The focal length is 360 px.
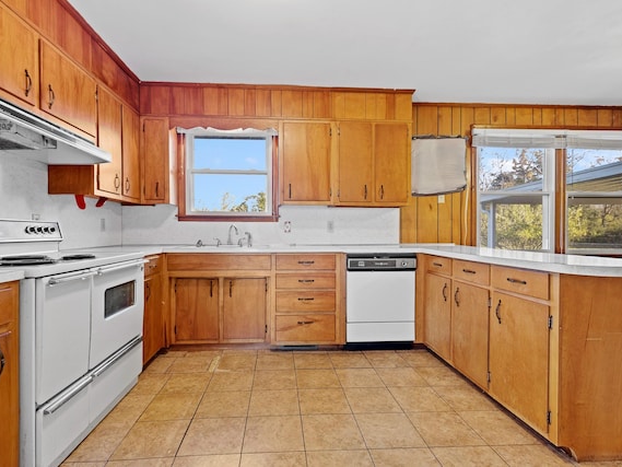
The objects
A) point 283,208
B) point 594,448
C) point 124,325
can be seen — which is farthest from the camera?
point 283,208

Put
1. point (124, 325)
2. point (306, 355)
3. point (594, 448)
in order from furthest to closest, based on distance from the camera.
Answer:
point (306, 355), point (124, 325), point (594, 448)

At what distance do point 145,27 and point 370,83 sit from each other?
6.38 feet

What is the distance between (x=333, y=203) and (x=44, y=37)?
2.44 m

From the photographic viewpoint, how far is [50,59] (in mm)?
2031

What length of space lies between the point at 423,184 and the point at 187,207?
2.48 meters

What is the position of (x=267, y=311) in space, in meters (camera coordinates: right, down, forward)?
(-0.39, 0.68, 3.16)

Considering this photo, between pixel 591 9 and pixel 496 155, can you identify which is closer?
pixel 591 9

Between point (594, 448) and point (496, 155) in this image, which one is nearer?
point (594, 448)

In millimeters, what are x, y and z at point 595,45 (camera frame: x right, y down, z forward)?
(2120, -1405, 2782)

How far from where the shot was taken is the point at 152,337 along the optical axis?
281 cm

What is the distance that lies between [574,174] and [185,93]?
4219mm

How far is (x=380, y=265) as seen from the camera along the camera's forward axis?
3.22m

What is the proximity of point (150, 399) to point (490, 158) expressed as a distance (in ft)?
13.0

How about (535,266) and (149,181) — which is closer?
(535,266)

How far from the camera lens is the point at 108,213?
3.25m

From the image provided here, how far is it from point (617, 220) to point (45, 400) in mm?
5378

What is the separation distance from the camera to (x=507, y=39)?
268 centimetres

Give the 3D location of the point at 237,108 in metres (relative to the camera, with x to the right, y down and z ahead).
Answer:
(-0.70, -1.18, 3.39)

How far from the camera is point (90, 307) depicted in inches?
71.7

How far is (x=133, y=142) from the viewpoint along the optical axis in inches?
125

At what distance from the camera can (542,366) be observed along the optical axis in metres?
1.81

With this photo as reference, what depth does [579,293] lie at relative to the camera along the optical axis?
1708mm
